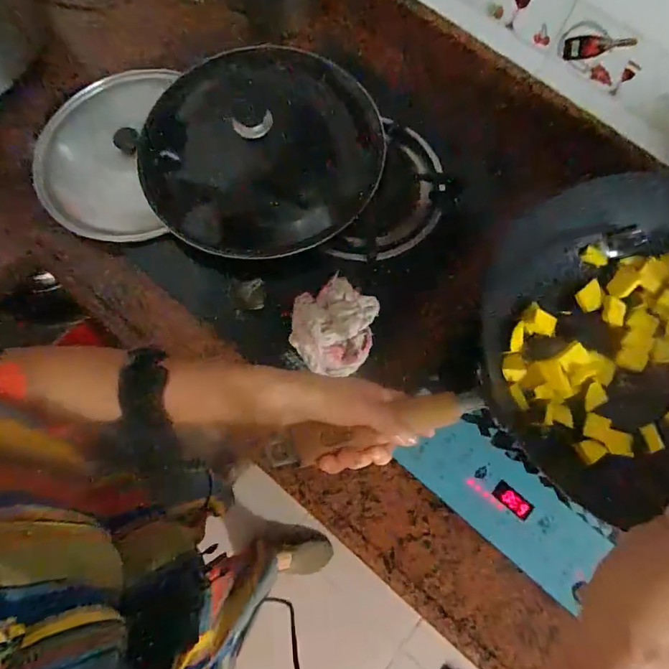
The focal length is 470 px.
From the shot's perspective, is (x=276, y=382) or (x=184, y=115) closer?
(x=276, y=382)

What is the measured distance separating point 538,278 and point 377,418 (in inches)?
11.81

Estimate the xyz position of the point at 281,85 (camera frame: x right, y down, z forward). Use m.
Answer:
(-0.072, -0.342, 0.647)

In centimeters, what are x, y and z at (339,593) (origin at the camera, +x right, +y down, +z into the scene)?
(1.2, 57.0, 105.6)

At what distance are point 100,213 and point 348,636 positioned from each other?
879mm

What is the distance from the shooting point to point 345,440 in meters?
0.400

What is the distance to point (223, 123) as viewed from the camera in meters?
0.665

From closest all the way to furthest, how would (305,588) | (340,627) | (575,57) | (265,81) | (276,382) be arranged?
(276,382), (575,57), (265,81), (340,627), (305,588)

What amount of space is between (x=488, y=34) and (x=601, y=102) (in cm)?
17.0

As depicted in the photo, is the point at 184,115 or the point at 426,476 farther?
the point at 184,115

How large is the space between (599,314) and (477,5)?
41.9cm

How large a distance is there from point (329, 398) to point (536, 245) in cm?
34.0

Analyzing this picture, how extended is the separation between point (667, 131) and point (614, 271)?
17.8 centimetres

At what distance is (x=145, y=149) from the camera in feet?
2.155

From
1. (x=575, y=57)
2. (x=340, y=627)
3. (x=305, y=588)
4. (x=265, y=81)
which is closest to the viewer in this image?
(x=575, y=57)

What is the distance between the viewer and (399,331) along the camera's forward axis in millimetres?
595

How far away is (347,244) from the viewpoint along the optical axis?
0.630 m

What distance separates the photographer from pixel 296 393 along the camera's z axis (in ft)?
1.278

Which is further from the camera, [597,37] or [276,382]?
[597,37]

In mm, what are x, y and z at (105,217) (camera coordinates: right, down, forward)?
(-301, -155, 622)

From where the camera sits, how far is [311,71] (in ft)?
2.104

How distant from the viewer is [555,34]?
1.836ft

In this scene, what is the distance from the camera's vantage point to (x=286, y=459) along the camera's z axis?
0.402 meters
